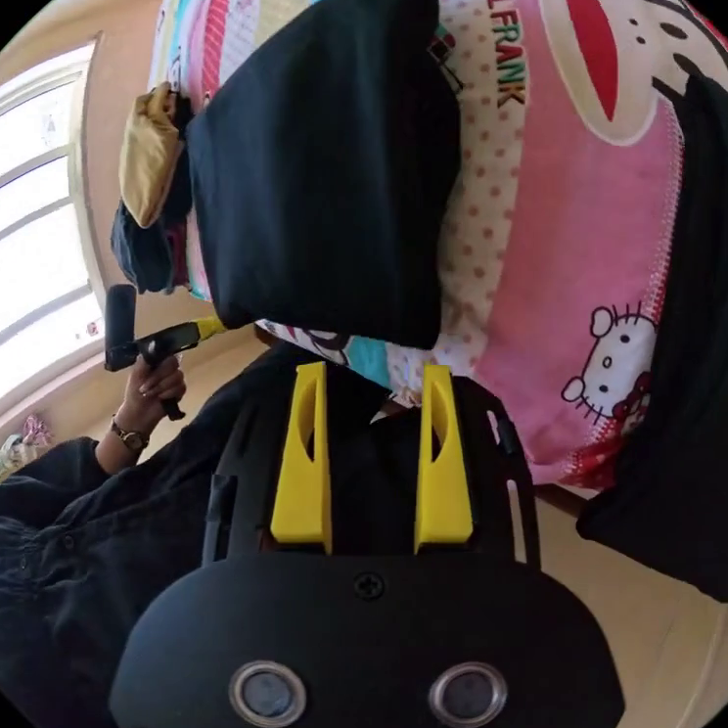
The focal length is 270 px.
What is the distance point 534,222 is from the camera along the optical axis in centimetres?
14.6

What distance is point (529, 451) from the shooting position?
0.20 meters

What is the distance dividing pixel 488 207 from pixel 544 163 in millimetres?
51

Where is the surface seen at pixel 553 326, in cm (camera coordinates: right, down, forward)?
(12.9, -2.7, 16.0)

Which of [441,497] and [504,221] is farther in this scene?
[504,221]

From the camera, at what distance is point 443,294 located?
210 millimetres

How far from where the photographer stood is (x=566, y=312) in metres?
0.15

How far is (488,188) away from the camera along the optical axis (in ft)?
0.52

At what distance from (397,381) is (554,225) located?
0.650ft

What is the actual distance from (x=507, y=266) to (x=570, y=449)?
0.15 metres

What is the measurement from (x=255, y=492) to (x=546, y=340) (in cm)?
19.3

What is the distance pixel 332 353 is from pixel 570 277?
0.27 m

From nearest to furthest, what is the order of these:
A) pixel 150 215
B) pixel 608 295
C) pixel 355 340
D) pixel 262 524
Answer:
pixel 262 524 < pixel 608 295 < pixel 355 340 < pixel 150 215

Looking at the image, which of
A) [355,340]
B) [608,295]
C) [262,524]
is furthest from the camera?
[355,340]

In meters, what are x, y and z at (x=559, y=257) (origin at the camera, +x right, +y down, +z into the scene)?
(0.126, -0.070, 0.144)

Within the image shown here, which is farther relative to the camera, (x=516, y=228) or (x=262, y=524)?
(x=516, y=228)

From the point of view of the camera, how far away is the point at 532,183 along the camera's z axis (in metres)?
0.14

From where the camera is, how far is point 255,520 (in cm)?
6.1

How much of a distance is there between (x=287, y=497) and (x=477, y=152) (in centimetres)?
22.9

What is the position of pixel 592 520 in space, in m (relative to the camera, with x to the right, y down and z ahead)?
(0.182, 0.122, 0.149)

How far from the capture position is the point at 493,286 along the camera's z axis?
0.18m

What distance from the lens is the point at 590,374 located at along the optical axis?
150mm

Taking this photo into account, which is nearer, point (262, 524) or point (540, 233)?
point (262, 524)
